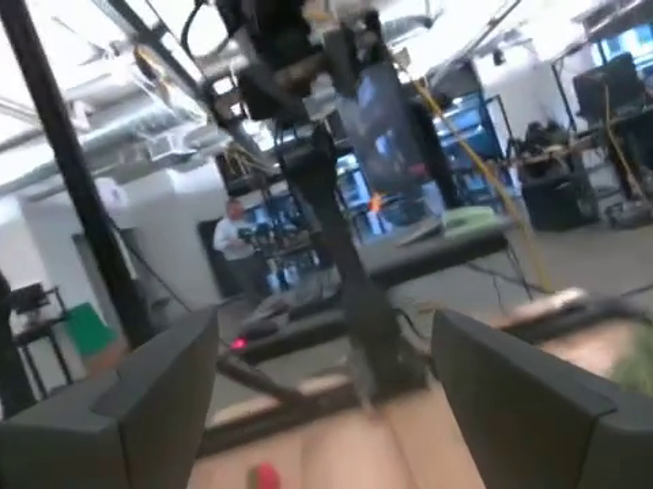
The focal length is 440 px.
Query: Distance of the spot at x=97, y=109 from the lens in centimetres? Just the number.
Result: 469
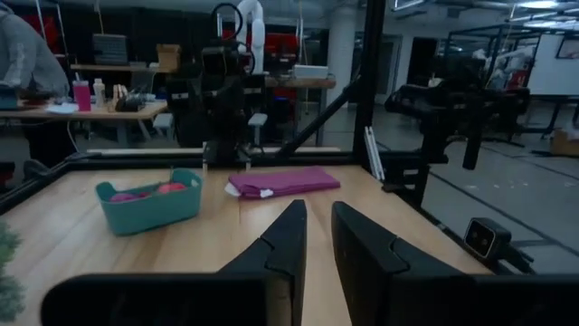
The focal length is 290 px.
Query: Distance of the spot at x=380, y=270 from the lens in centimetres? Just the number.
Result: 6
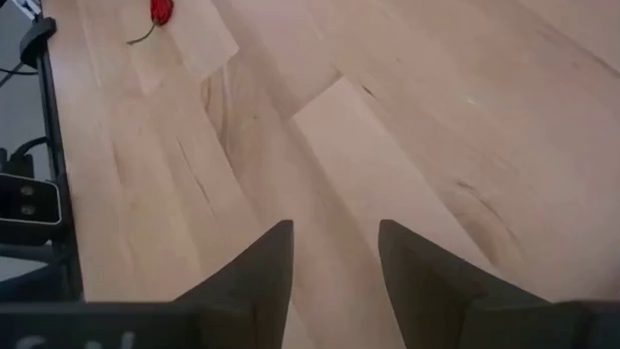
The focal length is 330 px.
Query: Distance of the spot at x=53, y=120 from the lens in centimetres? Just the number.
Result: 33
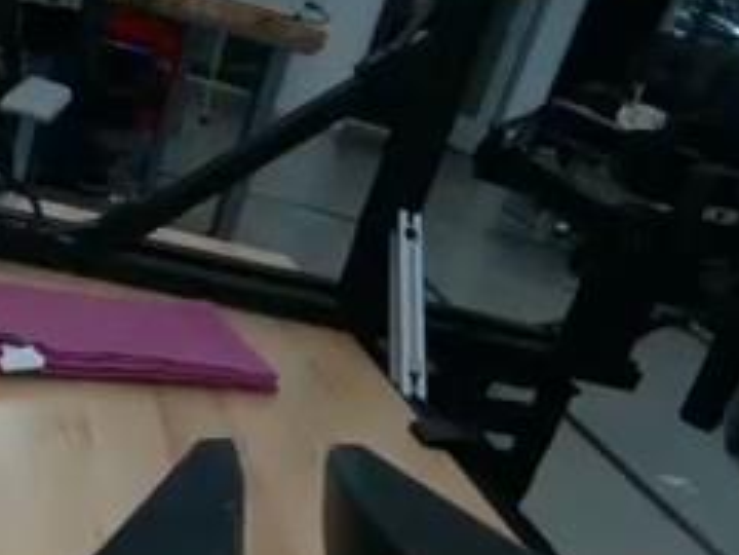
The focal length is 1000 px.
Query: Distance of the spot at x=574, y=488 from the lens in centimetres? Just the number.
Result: 293
